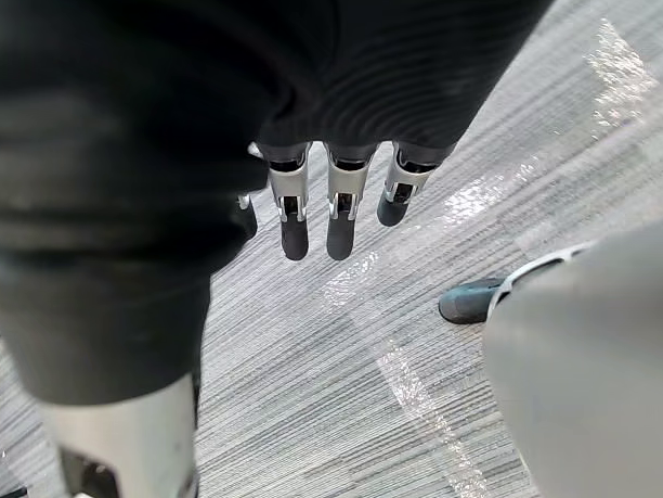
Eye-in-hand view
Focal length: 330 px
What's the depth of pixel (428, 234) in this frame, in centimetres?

55.2 cm

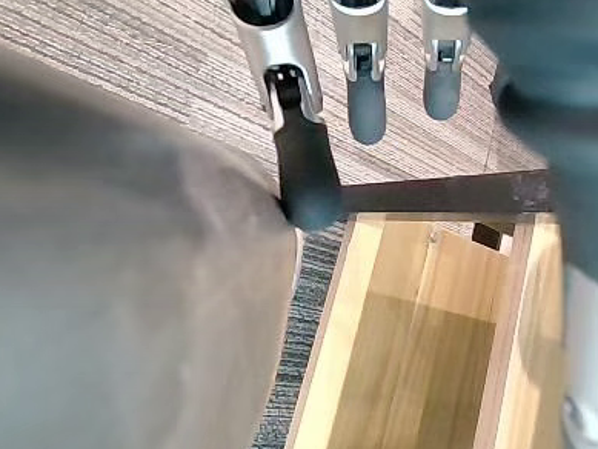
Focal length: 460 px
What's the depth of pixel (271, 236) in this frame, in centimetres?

11.6 cm

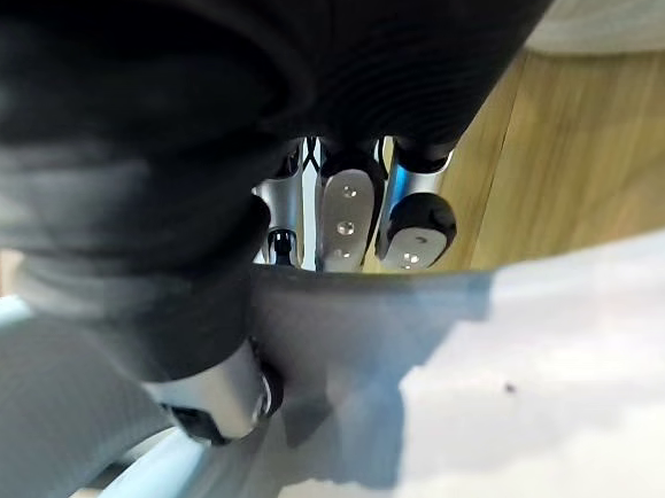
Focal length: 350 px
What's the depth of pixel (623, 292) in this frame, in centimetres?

13.0 cm

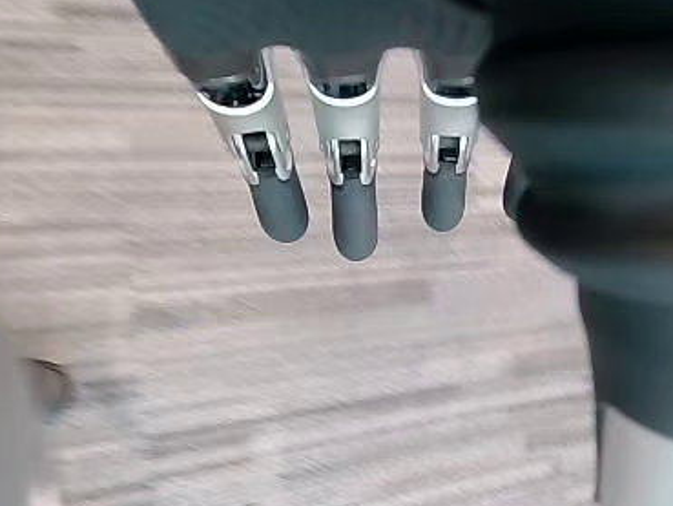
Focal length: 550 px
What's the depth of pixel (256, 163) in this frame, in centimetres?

13.9 cm

